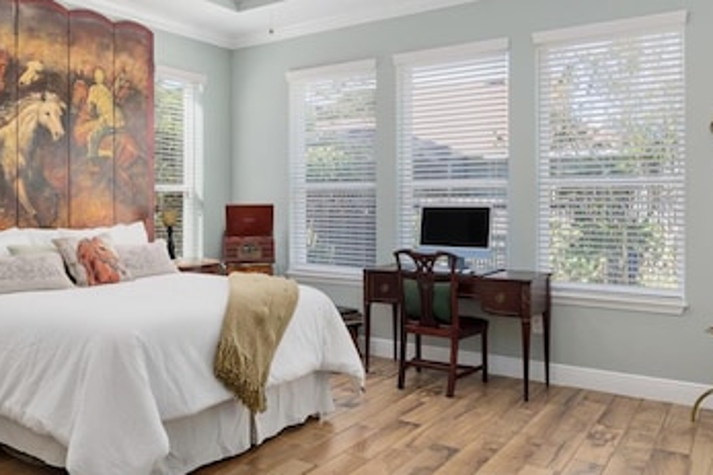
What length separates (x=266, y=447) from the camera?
3495 millimetres

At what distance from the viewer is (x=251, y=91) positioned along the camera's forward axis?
6207 mm

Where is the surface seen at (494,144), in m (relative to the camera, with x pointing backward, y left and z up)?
(-5.05, -0.98, 0.68)

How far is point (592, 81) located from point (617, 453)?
7.80ft

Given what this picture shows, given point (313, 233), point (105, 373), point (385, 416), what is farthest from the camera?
point (313, 233)

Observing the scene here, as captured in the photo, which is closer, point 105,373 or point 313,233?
point 105,373

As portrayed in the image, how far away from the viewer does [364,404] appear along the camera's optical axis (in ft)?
14.1

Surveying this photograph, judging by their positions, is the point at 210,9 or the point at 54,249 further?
the point at 210,9

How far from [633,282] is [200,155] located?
3.64m

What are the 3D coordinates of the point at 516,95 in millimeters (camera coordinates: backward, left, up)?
(-4888, -1108, 1002)

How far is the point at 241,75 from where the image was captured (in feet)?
20.6

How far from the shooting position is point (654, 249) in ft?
14.9

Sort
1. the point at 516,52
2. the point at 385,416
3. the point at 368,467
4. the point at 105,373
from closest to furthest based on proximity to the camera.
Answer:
the point at 105,373 → the point at 368,467 → the point at 385,416 → the point at 516,52

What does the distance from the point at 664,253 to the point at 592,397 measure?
1013 millimetres

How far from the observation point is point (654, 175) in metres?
4.49

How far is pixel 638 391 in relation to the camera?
15.0ft

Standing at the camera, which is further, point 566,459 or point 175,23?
point 175,23

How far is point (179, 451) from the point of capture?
3.03 meters

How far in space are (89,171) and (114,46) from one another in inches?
39.9

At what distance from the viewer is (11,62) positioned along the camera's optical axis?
434cm

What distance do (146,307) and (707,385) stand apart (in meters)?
3.36

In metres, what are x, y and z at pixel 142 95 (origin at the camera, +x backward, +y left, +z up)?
(-5.31, 1.74, 1.15)

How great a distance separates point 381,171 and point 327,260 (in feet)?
3.14
